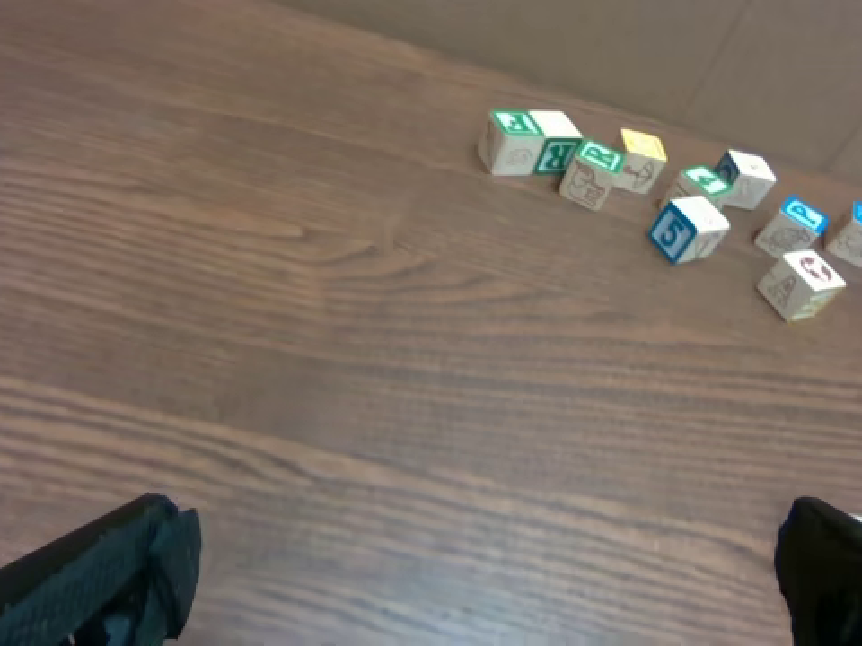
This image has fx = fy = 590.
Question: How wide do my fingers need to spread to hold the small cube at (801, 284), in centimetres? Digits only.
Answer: 4.0

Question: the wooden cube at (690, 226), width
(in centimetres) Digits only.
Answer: 4.2

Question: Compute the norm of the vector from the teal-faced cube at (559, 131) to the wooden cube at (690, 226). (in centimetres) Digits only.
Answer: 10.6

